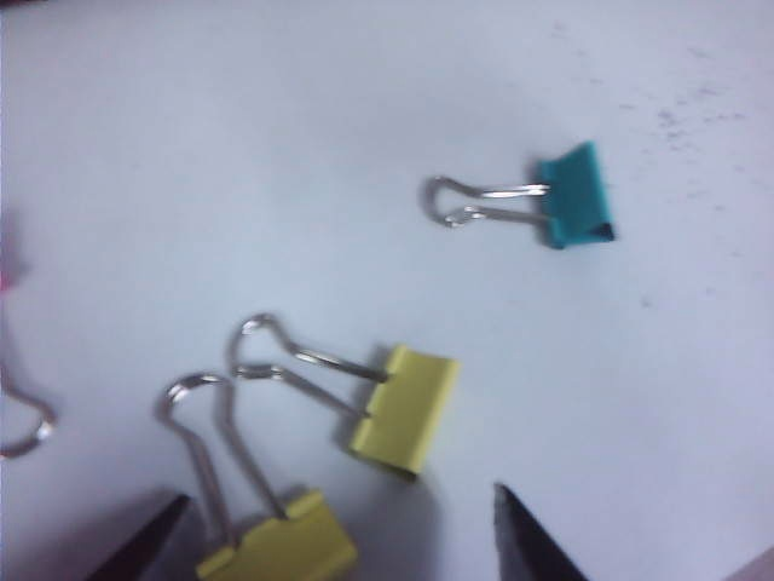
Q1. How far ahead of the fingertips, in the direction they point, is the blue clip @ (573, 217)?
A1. The gripper's remaining advance to be level with the blue clip @ (573, 217) is 6 cm.

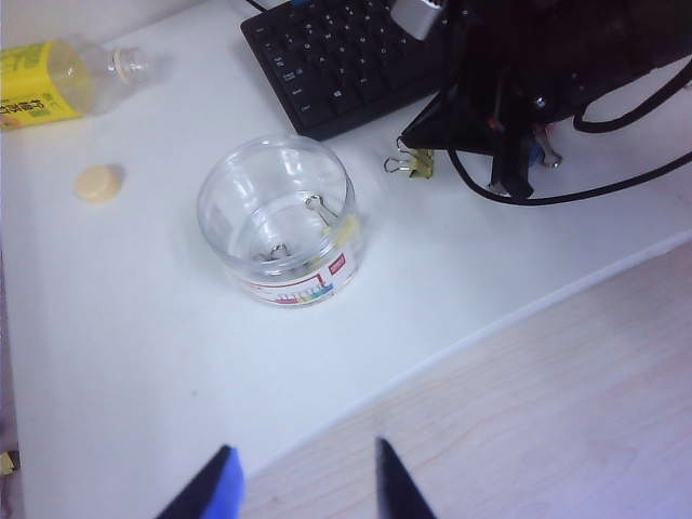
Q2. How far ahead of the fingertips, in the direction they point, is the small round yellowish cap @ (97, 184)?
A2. The gripper's remaining advance to be level with the small round yellowish cap @ (97, 184) is 32 cm.

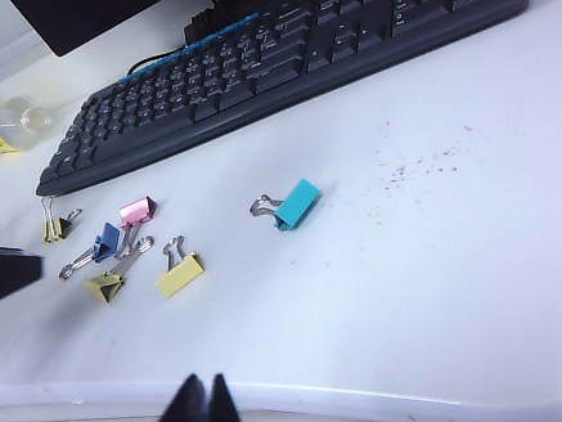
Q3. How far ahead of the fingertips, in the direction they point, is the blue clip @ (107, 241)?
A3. The gripper's remaining advance to be level with the blue clip @ (107, 241) is 24 cm.

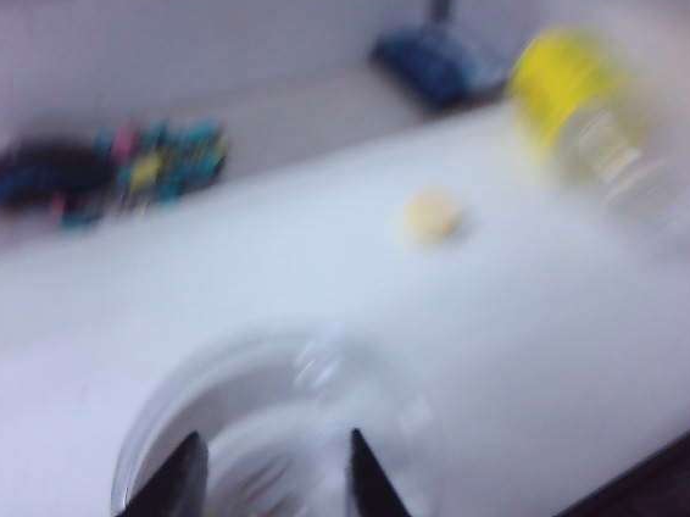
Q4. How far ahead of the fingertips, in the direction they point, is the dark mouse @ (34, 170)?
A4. The gripper's remaining advance to be level with the dark mouse @ (34, 170) is 34 cm.

